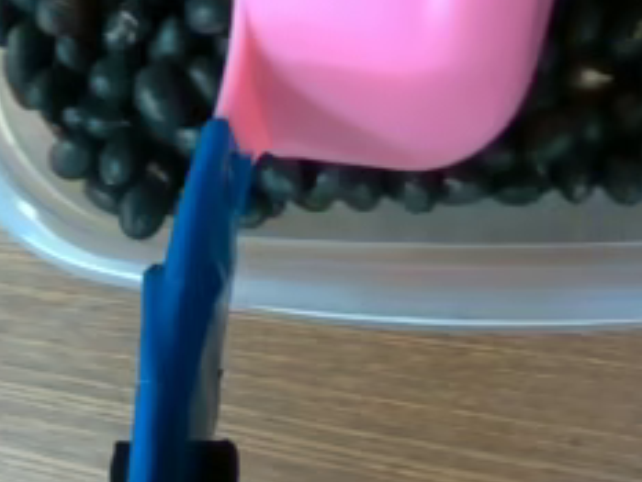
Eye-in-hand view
Where along the depth axis is pixel [6, 119], counting from the camera in mm? No need to be exact.
The z-distance from the camera to pixel [6, 119] is 148 mm.
Which of pixel [615, 199] and pixel [23, 442] is at the front, depth-wise?
Of pixel [615, 199] and pixel [23, 442], nearest the camera position is pixel [615, 199].
Depth reading at pixel [582, 161] in mm? No need to be exact.
Seen from the camera, pixel [582, 161] lies at a depth of 159 mm.
pixel [591, 254] further from lens than pixel [59, 304]
no
Can you tell how far pixel [67, 378] is from the camera in mm? No need to be exact.
In camera coordinates, pixel [67, 378] has a depth of 234 mm.
